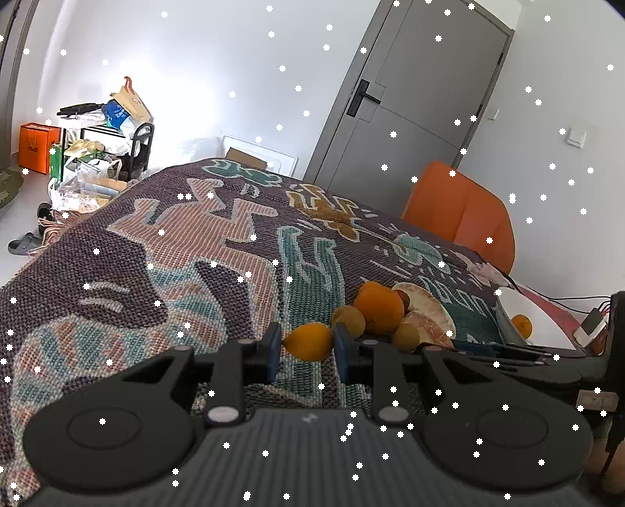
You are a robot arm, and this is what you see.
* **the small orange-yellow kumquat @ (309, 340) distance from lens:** 0.14m
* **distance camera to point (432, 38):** 1.24m
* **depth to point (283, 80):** 1.41m
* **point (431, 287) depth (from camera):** 0.35m
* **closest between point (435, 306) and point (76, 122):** point (435, 306)
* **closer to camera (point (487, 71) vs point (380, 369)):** point (380, 369)
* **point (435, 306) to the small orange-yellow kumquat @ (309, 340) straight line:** 0.21m
